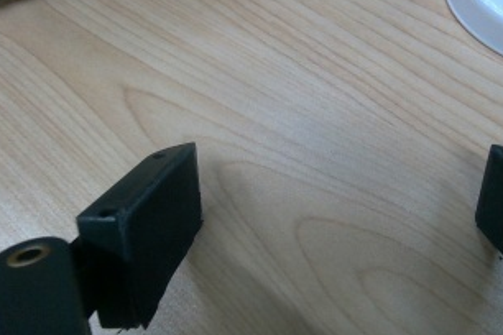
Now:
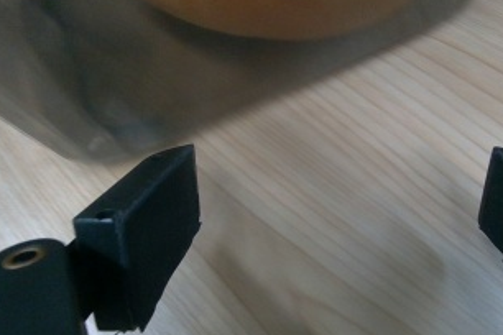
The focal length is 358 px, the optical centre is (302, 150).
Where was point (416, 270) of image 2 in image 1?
[232, 64]
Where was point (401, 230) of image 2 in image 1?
[225, 39]
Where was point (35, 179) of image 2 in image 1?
out of view
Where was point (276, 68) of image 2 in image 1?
out of view
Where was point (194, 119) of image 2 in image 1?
out of view
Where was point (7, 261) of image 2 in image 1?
on the gripper
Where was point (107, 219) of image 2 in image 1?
on the gripper
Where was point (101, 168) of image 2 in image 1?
out of view
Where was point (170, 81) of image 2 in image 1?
out of view
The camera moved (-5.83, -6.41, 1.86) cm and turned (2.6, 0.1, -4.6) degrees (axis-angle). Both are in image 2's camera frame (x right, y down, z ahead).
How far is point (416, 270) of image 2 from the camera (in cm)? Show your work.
In image 1: (232, 64)
Lens distortion: small
Corrected for the turn = (232, 64) rotated by (-2.6, -0.1, 4.6) degrees = (238, 76)
Disparity in y = 76 − 270 = -194 px
Pixels from centre = 76 − 150 = -74 px
Depth = (focal length × move down − pixels from centre × move ahead) / disparity = (358 × (-6.41) − (-74) × 1.86) / (-194) = (-2294.78 − (-137.64)) / (-194) = -2157.14 / (-194) = 11.1 cm
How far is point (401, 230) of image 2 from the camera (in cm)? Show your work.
In image 1: (225, 39)
Lens distortion: small
Corrected for the turn = (225, 39) rotated by (-2.6, -0.1, 4.6) degrees = (234, 51)
Disparity in y = 51 − 230 = -179 px
Pixels from centre = 51 − 150 = -99 px
Depth = (focal length × move down − pixels from centre × move ahead) / disparity = (358 × (-6.41) − (-99) × 1.86) / (-179) = (-2294.78 − (-184.14)) / (-179) = -2110.64 / (-179) = 11.8 cm
